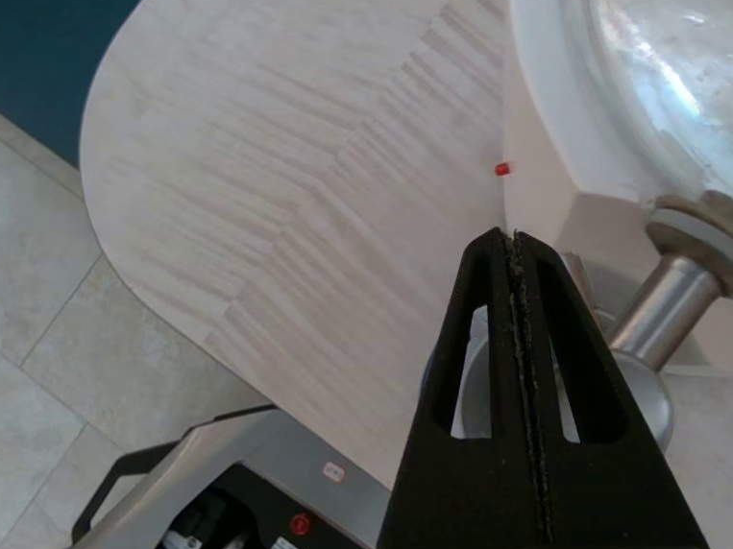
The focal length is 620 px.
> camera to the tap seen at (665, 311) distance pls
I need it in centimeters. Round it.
14 cm
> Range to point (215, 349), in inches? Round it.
16 in
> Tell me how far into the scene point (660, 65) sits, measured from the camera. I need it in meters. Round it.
0.14 m
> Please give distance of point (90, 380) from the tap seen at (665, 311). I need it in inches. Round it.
51 in
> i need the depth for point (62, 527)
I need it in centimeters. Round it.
124 cm
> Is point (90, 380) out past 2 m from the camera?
no
